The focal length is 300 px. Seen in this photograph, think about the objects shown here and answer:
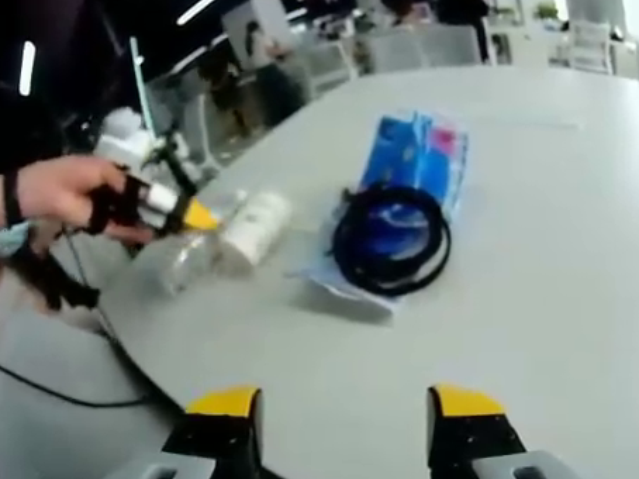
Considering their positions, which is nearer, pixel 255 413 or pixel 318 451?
pixel 255 413

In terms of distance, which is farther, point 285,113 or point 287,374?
point 285,113

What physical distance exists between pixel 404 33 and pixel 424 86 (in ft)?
1.498

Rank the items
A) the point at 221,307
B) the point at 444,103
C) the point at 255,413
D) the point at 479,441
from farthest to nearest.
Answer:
the point at 444,103, the point at 221,307, the point at 255,413, the point at 479,441

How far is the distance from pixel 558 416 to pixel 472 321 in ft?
0.322

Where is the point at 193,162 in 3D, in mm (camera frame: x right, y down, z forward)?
(-795, -489, 1725)

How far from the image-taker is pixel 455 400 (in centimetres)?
8.3

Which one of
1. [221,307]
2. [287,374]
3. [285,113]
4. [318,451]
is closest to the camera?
[318,451]

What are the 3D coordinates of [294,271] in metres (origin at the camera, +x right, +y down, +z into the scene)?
(-0.025, 0.033, 0.307)

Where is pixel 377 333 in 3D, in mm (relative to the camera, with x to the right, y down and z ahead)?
(44, 72, 218)

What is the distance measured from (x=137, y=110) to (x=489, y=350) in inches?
26.91

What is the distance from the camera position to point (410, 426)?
0.154 m

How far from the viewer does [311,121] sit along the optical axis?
74.1 centimetres

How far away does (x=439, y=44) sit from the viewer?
89.5 cm

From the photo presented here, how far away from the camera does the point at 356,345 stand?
0.215 metres

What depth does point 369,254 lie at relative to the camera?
0.842 ft

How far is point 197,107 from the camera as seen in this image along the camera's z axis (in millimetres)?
1363

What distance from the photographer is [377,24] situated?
272.3 cm

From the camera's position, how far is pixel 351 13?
2.750 m

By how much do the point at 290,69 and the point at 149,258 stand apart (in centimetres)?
334.5

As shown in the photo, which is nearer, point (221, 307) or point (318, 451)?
point (318, 451)

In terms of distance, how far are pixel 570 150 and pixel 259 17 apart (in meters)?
3.891

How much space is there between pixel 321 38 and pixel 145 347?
3.719 meters
